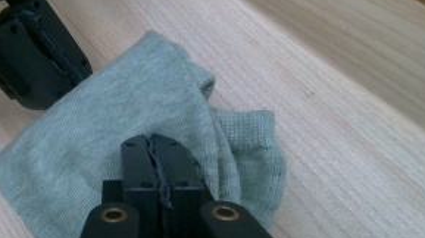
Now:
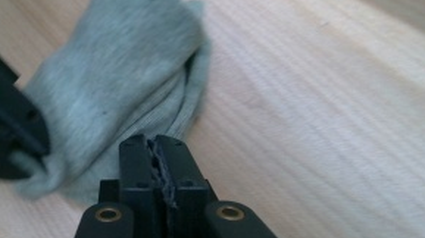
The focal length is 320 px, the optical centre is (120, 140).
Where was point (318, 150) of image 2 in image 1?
[297, 219]
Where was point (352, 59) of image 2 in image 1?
[334, 131]
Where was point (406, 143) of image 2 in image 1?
[379, 219]
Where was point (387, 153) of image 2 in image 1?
[361, 227]
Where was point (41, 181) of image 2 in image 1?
moved
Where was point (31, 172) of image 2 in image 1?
moved
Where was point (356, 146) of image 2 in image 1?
[333, 217]
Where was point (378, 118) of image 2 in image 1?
[355, 191]
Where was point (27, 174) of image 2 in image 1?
moved
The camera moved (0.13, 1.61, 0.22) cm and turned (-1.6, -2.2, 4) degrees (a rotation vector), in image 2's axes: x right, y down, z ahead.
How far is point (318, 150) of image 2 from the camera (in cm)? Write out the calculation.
Match in image 1: (297, 219)
Lens distortion: small
With the camera's turn undone = (297, 219) rotated by (1.6, 2.2, -4) degrees = (317, 198)
Parallax in y = 198 − 150 = 48 px
Pixels from centre = 198 − 140 = 58 px
Depth = (focal length × move down − pixels from centre × move ahead) / parallax = (320 × 1.61 − 58 × 0.22) / 48 = (515.2 − 12.76) / 48 = 502.44 / 48 = 10.5 cm
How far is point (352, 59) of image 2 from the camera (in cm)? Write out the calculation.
Match in image 1: (334, 131)
Lens distortion: small
With the camera's turn undone = (334, 131) rotated by (1.6, 2.2, -4) degrees = (351, 106)
Parallax in y = 106 − 59 = 47 px
Pixels from centre = 106 − 140 = -34 px
Depth = (focal length × move down − pixels from centre × move ahead) / parallax = (320 × 1.61 − (-34) × 0.22) / 47 = (515.2 − (-7.48)) / 47 = 522.68 / 47 = 11.1 cm
